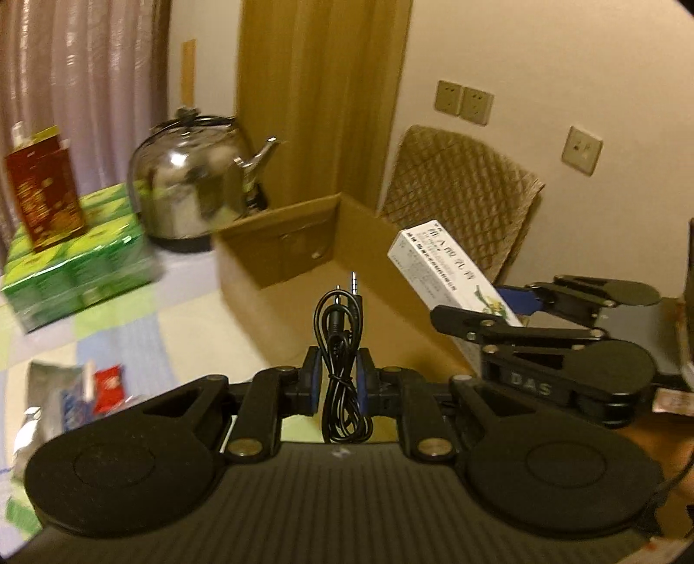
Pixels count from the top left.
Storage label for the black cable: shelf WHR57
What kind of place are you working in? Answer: I'm in an indoor room with a table, a chair and wall sockets.
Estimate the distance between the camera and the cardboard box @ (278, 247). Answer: 0.473 meters
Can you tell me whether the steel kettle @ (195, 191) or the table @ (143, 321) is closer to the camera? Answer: the table
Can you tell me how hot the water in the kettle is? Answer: No, I can't tell that from the photo.
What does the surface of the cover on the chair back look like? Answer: It has a textured, quilted-looking pattern.
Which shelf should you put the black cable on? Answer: Shelf WHR57.
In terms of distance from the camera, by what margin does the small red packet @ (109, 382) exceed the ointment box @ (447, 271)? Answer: 0.095 meters
